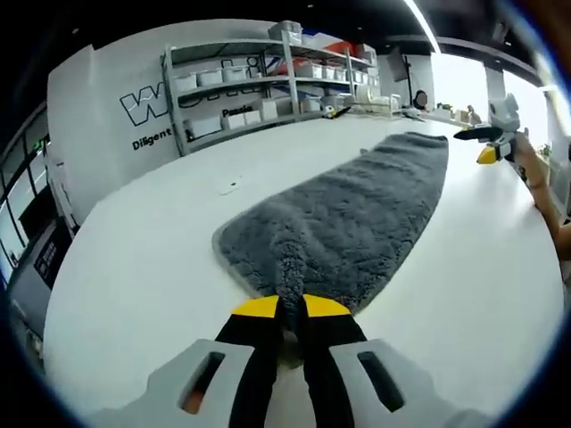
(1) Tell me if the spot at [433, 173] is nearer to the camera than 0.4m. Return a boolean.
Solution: True
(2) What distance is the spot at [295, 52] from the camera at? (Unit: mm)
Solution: 2196
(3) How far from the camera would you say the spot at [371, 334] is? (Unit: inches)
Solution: 3.7
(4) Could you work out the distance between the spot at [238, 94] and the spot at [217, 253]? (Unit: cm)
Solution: 279.7
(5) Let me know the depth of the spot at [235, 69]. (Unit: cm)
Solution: 171.3
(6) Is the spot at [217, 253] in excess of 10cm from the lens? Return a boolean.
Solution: True
